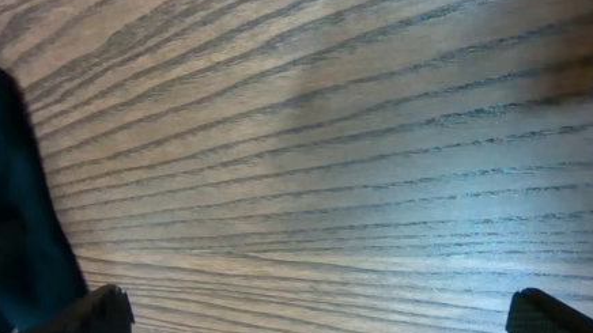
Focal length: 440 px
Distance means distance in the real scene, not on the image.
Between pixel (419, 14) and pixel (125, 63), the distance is 4 in.
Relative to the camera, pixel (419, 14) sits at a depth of 5 in.
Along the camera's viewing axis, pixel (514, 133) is 5 in out.
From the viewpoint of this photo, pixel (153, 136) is 7 in away.
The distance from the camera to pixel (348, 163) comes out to 6 in.
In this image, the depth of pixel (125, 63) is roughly 7 in.
